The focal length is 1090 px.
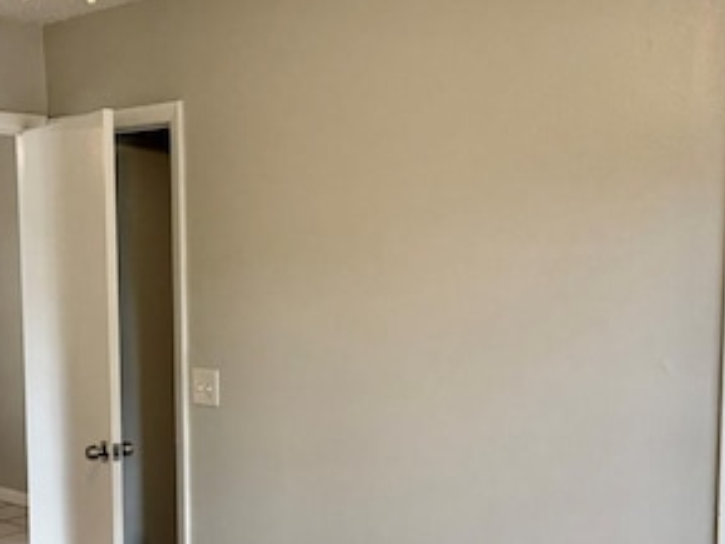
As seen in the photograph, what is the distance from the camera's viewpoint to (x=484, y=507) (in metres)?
2.93

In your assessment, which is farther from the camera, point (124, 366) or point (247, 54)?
point (124, 366)

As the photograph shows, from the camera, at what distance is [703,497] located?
2.61m

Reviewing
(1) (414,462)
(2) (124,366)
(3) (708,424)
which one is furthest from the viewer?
(2) (124,366)

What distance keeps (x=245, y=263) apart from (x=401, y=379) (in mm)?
673

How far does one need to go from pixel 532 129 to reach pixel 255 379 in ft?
3.81

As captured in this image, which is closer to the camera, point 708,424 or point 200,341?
point 708,424

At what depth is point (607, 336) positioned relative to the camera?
273 centimetres

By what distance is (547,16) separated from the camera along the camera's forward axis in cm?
282

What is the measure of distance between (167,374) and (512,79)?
196 cm

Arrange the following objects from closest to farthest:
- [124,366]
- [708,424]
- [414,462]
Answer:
1. [708,424]
2. [414,462]
3. [124,366]

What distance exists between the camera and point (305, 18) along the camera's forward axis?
3269 mm

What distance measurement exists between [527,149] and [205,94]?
3.81ft

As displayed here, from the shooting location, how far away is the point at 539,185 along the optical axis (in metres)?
2.83

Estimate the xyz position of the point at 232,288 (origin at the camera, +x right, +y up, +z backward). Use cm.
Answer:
(-41, -5, -347)

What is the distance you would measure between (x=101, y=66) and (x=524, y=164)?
1.70 meters

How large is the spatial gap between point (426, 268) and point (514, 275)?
0.26 meters

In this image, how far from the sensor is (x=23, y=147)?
12.7 ft

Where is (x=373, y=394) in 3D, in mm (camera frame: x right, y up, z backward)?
(29, -349, -3141)

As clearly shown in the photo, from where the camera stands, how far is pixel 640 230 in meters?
2.68

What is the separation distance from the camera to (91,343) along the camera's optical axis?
11.6ft

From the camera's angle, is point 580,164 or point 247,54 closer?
point 580,164

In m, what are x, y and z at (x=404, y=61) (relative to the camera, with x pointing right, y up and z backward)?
(0.10, 0.57, -3.07)
